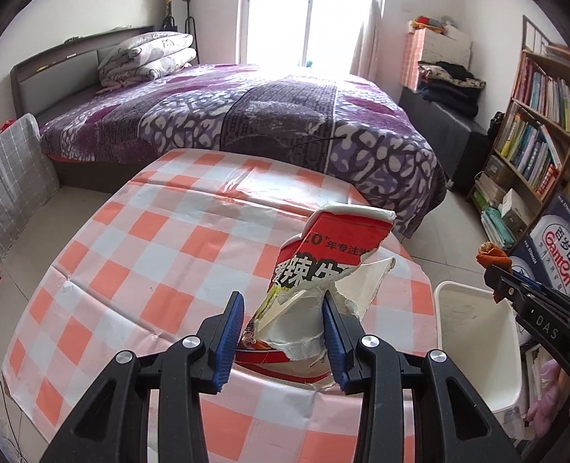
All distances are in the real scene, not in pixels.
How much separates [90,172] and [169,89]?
490 millimetres

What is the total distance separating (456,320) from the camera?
0.35 meters

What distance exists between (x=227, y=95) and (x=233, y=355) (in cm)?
68.5

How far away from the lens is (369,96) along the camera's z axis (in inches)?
31.61

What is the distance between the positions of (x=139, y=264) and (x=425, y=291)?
423 millimetres

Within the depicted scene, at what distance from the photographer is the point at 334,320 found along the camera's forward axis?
0.09 metres

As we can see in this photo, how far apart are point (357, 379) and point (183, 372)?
5.5cm

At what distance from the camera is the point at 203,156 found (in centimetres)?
50.0

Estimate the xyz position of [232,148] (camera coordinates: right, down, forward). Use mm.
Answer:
(-127, -203, 531)

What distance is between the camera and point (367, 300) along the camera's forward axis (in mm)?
114

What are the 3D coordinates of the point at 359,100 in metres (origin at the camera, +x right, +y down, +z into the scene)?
(0.264, -0.466, 0.699)

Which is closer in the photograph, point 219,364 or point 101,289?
point 219,364

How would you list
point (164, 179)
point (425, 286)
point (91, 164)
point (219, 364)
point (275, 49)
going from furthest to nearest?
point (275, 49)
point (91, 164)
point (164, 179)
point (425, 286)
point (219, 364)

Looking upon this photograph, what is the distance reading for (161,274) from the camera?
0.28 meters

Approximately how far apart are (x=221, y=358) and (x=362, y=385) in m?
0.05

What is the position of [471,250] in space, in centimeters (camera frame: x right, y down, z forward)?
(79.2, 6.9, 74.6)

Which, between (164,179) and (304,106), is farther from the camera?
(304,106)

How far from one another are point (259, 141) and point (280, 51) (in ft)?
7.49

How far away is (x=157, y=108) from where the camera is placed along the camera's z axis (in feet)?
1.84

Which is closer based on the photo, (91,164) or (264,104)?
(264,104)

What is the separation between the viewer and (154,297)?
0.833ft

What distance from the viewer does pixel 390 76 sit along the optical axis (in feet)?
5.89

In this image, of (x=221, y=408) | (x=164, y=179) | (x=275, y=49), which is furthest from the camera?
(x=275, y=49)
